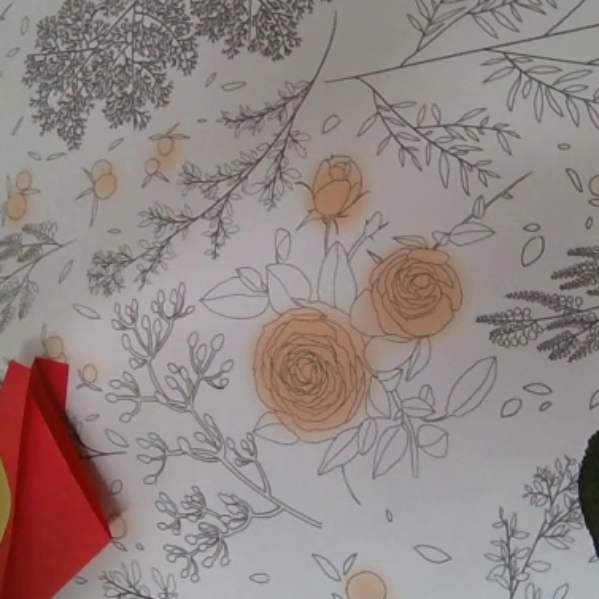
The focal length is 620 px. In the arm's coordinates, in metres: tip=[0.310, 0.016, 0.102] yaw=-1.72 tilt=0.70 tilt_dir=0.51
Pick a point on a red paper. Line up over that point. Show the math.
Red paper: at (57, 526)
Spot straight below the gripper: (443, 385)
Error right in the image ≈ -0.136 m
Error up in the image ≈ -0.056 m
Image right, in the arm's axes = (cos(yaw), sin(yaw)) = (cos(-1.72), sin(-1.72)) = (-0.149, -0.989)
Image up, in the arm's axes = (-sin(yaw), cos(yaw)) = (0.989, -0.149)
Move = error right × image right + error up × image up = -0.136 × (-0.149, -0.989) + (-0.056) × (0.989, -0.149) = (-0.035, 0.143) m
Target = tip + move = (0.310, 0.016) + (-0.035, 0.143) = (0.275, 0.159) m
Distance to move = √((-0.035)² + 0.143²) = 0.147 m
Already lined up (within 0.02 m)? 0.147 ≥ 0.02, so no
